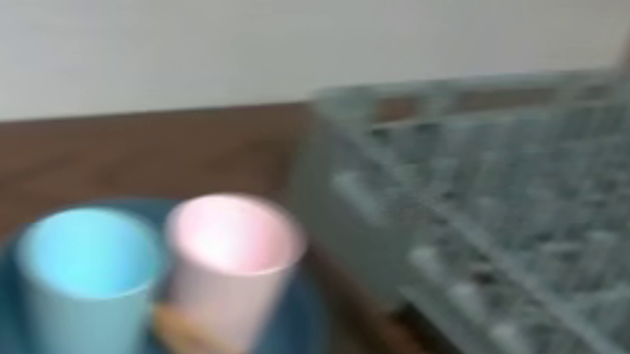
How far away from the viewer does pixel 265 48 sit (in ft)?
2.533

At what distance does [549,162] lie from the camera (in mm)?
779

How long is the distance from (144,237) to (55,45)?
0.299 metres

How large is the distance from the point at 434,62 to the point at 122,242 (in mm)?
572

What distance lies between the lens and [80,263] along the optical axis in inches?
16.60

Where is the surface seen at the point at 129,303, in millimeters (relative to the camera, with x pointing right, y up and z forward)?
(-97, -66, 388)

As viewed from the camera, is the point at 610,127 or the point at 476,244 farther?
the point at 610,127

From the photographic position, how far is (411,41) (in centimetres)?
87.6

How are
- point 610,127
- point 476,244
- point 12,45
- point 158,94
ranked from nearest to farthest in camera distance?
point 476,244 → point 12,45 → point 158,94 → point 610,127

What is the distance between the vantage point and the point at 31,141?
64.2cm

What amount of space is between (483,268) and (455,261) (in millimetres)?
24

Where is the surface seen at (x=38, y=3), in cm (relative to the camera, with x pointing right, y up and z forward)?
(-23.3, 14.5, 61.9)

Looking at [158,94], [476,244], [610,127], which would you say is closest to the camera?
[476,244]

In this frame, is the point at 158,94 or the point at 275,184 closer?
the point at 275,184

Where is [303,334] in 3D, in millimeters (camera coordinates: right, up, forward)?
(-8, -95, 459)

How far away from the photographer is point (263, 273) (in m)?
0.426

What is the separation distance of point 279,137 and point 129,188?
18.7 centimetres

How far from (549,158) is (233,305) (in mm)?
445

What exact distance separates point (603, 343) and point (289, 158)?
0.364 metres

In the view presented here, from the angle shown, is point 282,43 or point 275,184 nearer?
point 275,184

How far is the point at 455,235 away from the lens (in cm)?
51.1

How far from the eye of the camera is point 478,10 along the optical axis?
35.76 inches

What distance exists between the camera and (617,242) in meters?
0.669
